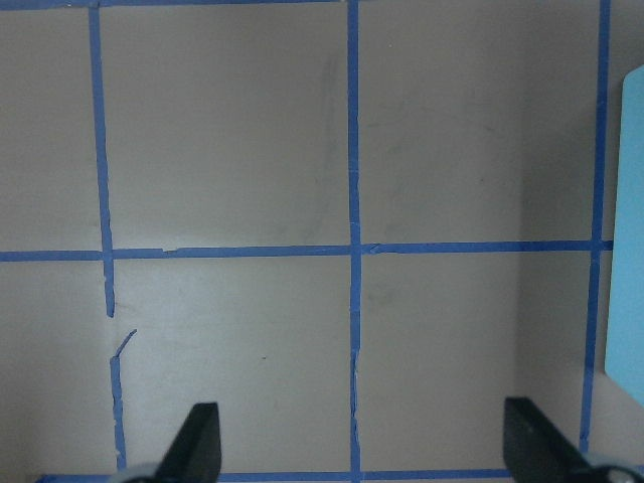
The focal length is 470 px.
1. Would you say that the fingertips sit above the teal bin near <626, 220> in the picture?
no
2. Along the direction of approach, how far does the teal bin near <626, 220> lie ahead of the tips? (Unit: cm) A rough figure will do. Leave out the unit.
28
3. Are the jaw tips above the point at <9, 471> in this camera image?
yes
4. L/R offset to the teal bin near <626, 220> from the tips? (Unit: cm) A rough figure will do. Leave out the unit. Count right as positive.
27
